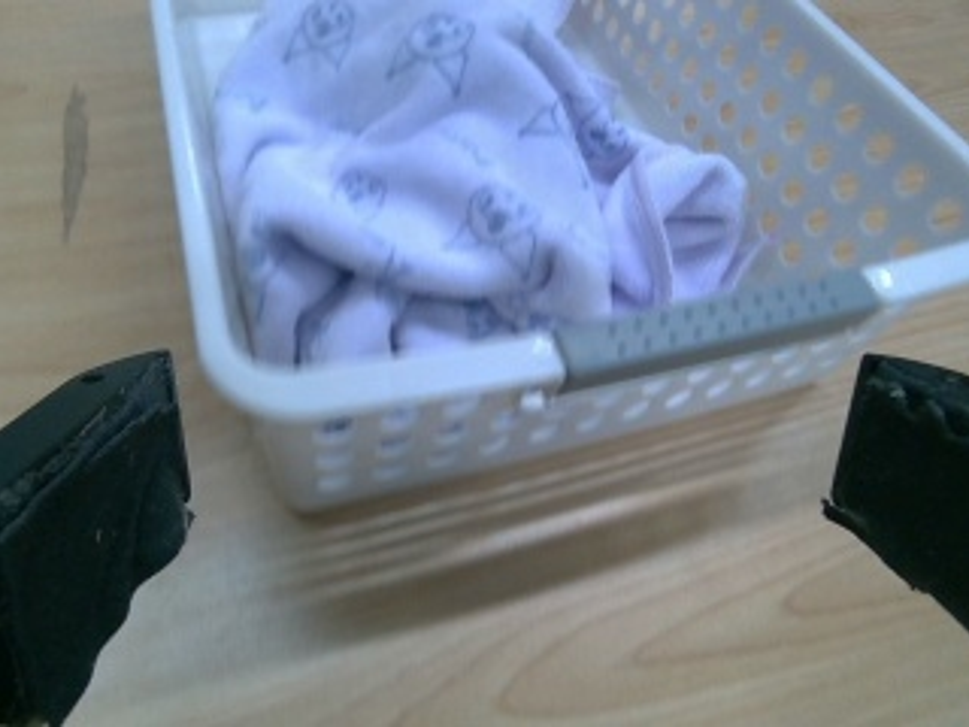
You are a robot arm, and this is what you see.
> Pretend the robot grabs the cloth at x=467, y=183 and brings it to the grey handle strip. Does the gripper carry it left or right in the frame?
right
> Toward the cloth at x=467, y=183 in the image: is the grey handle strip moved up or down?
up
